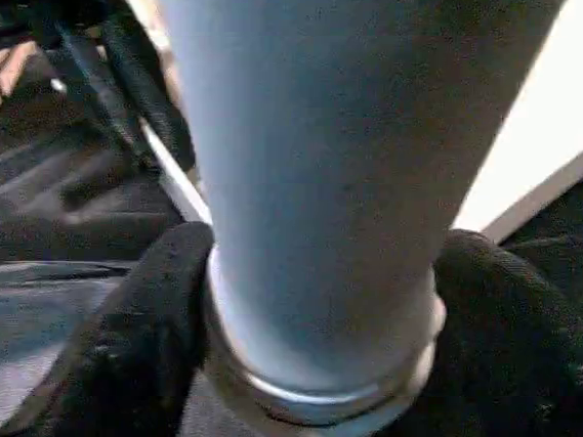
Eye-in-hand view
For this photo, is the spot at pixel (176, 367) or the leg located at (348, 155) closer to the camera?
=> the leg located at (348, 155)
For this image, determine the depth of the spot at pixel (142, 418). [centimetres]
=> about 6.8 centimeters
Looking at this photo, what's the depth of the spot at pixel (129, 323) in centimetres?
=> about 7.0 centimeters
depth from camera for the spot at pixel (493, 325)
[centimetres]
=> about 7.4 centimeters
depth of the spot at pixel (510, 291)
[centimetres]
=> about 7.4 centimeters
